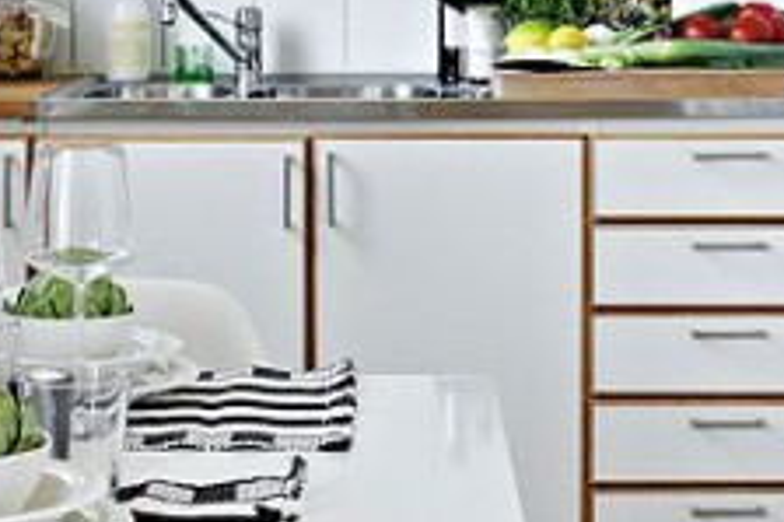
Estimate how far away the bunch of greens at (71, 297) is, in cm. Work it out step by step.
Opposite edges: (8, 306), (133, 306)
Physical span ≈ 11.2 cm
Span in pixels = 133 − 8 = 125 px
Focal length ≈ 2250 px
Depth = focal length × physical span / span in pixels = 2250 × 11.2 / 125 = 201.6 cm
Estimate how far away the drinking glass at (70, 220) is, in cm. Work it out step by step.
Opposite edges: (79, 142), (78, 280)
Physical span ≈ 12.3 cm
Span in pixels = √((79 − 78)² + (280 − 142)²) = 138 px
Depth = focal length × physical span / span in pixels = 2250 × 12.3 / 138 = 200.5 cm
